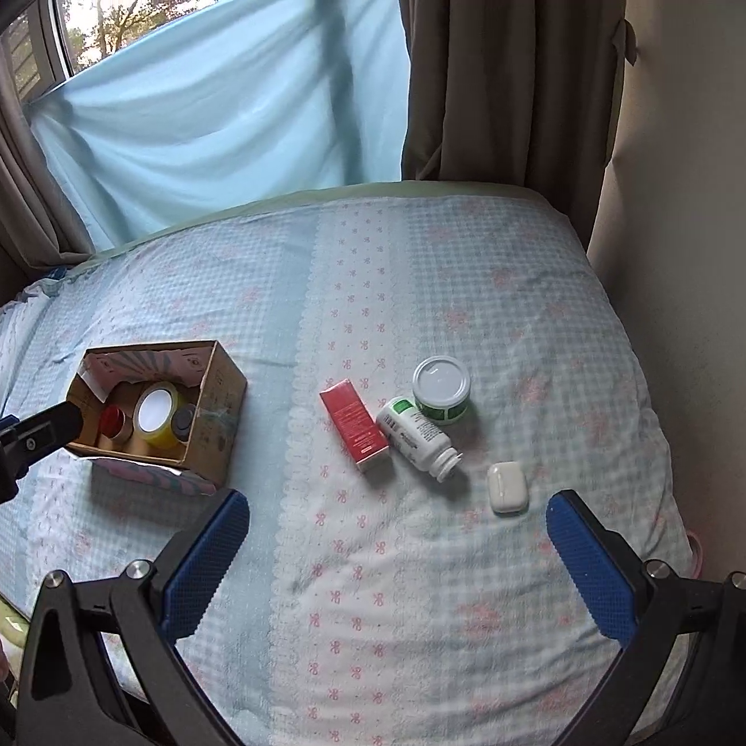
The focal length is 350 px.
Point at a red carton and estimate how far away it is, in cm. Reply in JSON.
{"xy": [364, 441], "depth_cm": 39.2}
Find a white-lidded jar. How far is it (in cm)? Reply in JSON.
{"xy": [441, 382], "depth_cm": 40.2}
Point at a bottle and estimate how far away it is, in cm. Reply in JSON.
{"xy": [416, 436], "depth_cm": 38.0}
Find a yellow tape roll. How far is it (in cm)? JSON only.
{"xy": [160, 400], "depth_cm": 43.6}
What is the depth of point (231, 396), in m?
0.44
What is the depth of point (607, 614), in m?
0.07
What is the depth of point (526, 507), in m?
0.36
